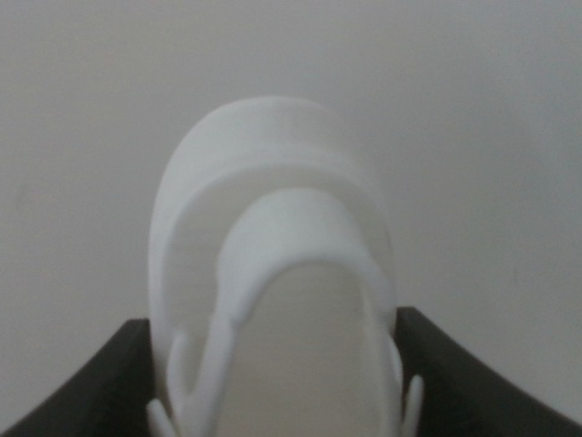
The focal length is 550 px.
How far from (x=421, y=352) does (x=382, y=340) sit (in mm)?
36

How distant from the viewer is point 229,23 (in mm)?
143

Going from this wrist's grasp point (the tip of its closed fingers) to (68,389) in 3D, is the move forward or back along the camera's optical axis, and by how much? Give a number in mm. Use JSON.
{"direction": "back", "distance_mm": 32}

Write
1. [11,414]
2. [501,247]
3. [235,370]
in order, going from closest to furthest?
[235,370] < [11,414] < [501,247]

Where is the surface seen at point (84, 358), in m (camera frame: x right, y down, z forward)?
(-0.057, 0.039, 0.150)

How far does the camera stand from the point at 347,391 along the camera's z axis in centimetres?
12.9

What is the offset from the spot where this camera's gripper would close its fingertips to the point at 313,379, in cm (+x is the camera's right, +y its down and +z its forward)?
(0.8, 0.5, 0.4)

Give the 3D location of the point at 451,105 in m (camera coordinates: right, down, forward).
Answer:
(0.047, -0.033, 0.164)

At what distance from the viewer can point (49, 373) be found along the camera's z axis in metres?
0.148

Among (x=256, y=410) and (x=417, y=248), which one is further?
(x=417, y=248)

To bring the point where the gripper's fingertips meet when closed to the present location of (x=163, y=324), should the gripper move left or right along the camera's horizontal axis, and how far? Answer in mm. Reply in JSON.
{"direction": "left", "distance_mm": 25}

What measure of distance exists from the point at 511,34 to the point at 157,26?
3.98 inches

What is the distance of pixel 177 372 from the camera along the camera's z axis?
115mm

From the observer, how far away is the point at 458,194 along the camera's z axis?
0.557 feet

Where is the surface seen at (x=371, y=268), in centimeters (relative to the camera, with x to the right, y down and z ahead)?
(2.1, 1.3, 14.2)

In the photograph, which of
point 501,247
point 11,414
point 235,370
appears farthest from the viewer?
point 501,247

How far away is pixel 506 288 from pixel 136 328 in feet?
0.400

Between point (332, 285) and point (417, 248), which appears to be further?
point (417, 248)

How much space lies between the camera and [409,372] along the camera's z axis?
106 millimetres

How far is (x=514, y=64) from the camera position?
0.545 ft

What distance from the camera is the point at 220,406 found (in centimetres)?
11.3

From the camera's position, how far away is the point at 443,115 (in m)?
0.164

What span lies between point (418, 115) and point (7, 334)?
0.129 m

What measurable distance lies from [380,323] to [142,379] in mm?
60

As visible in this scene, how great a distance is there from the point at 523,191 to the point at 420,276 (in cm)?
4.1

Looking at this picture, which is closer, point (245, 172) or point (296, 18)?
point (245, 172)

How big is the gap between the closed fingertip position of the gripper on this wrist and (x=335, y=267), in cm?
2.6
